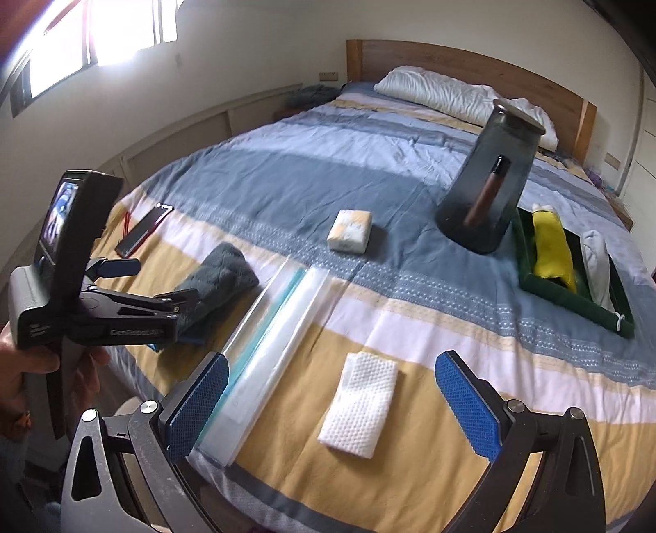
- point (261,361) camera depth: 27 cm.
- depth gap point (327,161) vs the dark jug located at (488,185): 33 cm.
- distance to point (422,209) minus distance to the folded white cloth located at (361,404): 24 cm.
- depth of the small packet located at (351,230): 39 cm.
